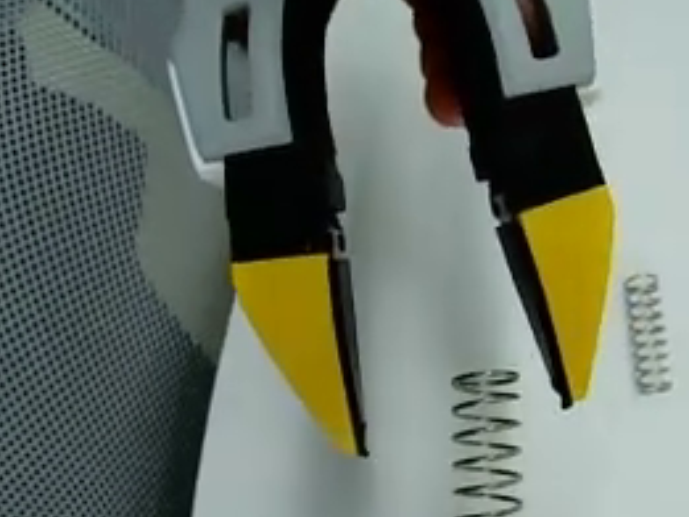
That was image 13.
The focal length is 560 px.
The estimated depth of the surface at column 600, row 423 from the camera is 20.3 centimeters.
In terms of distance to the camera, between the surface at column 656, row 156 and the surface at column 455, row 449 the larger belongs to the surface at column 656, row 156.
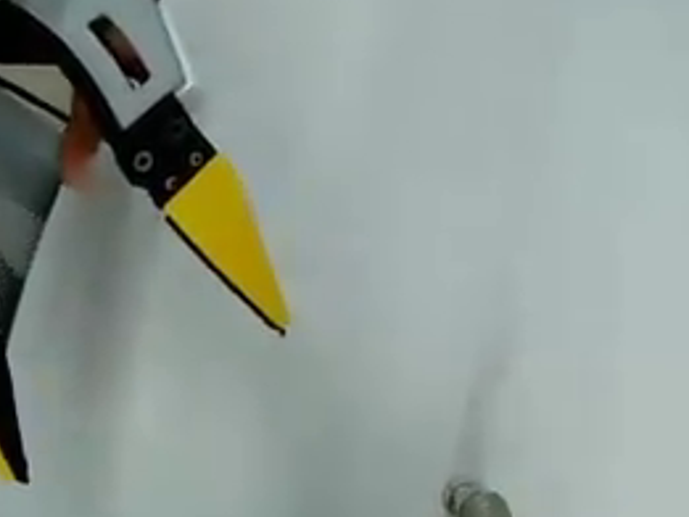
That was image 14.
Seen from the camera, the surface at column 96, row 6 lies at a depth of 13.4 centimeters.
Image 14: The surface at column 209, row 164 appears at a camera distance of 14.2 centimeters.
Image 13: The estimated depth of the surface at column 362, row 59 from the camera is 30.7 centimeters.
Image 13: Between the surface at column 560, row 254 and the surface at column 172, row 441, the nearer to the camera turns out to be the surface at column 560, row 254.
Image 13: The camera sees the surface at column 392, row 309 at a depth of 23.9 centimeters.
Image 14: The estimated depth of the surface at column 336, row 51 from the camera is 28.4 centimeters.
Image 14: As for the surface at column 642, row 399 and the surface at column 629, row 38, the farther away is the surface at column 629, row 38.
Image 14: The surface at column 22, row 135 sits 26.0 centimeters from the camera.
